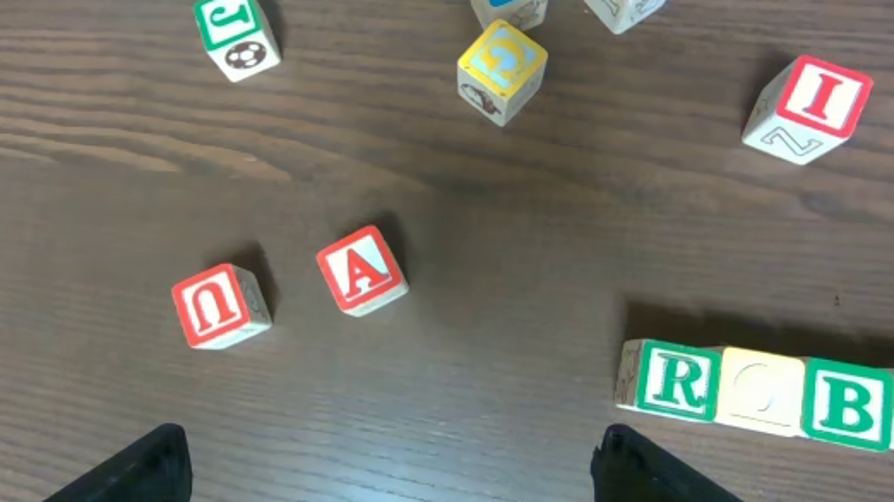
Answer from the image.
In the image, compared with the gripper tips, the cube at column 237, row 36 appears higher.
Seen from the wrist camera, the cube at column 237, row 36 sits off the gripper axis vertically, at 52 mm up.
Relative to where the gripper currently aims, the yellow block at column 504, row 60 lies 53 mm right and 43 mm up.
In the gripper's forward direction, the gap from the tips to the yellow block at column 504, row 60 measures 194 mm.
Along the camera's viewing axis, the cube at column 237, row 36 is 272 mm out.
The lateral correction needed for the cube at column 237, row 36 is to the left.
